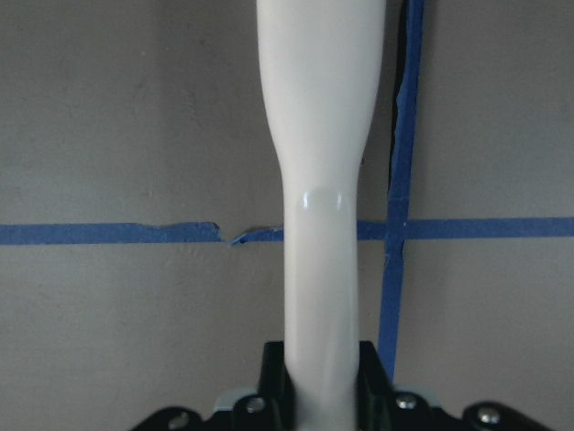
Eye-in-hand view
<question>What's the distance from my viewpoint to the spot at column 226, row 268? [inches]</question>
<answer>8.0 in</answer>
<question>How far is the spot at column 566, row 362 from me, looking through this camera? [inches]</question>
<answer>8.9 in</answer>
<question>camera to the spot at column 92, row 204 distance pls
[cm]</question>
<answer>19.2 cm</answer>
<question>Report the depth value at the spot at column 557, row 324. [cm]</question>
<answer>21.9 cm</answer>
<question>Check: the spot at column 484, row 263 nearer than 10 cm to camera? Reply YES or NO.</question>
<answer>NO</answer>
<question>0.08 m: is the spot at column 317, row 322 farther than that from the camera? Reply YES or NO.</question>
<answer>YES</answer>
